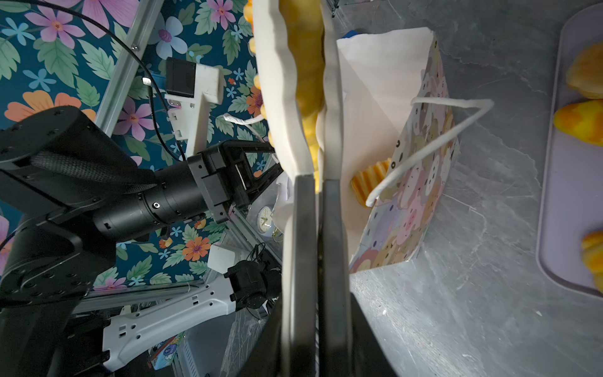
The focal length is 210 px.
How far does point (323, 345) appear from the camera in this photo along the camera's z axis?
6.0 centimetres

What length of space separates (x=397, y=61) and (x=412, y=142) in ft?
0.320

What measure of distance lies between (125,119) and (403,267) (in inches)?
26.01

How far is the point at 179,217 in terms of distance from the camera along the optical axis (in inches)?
8.55

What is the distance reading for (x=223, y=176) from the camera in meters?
0.206

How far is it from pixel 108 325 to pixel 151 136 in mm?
375

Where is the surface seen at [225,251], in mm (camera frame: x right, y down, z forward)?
(-277, 199, 644)

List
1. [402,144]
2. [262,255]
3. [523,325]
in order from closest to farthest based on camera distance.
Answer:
1. [402,144]
2. [523,325]
3. [262,255]

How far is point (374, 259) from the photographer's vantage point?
21.8cm

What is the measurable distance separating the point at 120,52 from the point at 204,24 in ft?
0.618

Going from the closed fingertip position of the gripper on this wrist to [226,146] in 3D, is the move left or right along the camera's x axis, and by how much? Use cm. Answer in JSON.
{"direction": "left", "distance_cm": 8.7}

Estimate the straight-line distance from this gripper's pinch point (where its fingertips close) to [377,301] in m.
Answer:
0.378

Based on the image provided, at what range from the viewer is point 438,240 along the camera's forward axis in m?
0.373

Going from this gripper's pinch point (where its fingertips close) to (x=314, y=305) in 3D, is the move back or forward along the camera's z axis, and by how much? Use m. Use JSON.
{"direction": "back", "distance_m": 0.032}

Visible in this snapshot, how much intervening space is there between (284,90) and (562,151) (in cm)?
42.9

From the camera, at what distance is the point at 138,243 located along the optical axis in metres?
0.592

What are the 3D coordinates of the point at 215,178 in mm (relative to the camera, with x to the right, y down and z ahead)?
(-93, -3, 196)

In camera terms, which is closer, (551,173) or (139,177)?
(139,177)

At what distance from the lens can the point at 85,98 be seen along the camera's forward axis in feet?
1.391

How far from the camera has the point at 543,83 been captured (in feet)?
1.092

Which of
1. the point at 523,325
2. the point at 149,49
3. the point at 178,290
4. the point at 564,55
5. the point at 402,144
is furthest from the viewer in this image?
the point at 178,290

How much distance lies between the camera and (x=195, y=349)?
71.0 centimetres

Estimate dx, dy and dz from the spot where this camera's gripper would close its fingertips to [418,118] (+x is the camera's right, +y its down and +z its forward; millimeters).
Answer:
(90, -102, 89)

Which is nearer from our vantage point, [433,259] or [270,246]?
[433,259]

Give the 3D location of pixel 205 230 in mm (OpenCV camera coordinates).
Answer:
(-376, 156, 721)

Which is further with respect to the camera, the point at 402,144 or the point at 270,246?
the point at 270,246

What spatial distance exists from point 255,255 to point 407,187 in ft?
1.788
